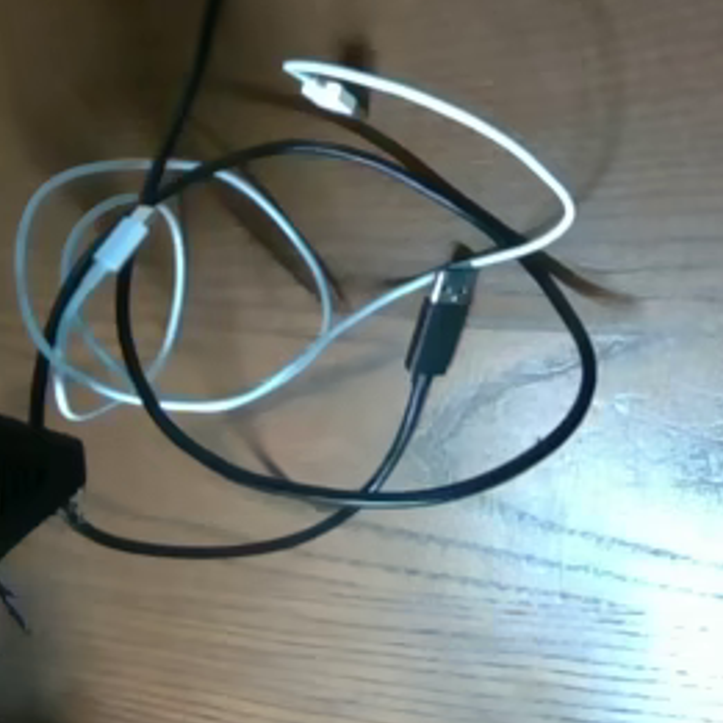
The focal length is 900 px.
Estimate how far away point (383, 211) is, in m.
0.318
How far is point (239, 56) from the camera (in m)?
0.327
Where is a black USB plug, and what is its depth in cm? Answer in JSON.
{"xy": [444, 308], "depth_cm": 31.4}
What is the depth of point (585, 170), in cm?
28.9
